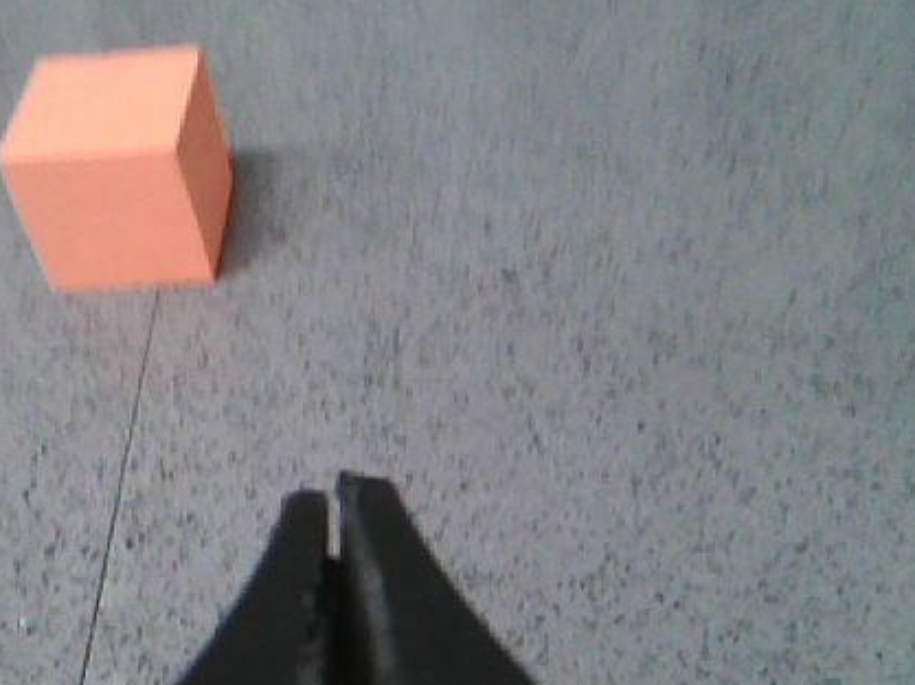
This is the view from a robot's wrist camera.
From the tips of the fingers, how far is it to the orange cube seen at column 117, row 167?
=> 25.3cm
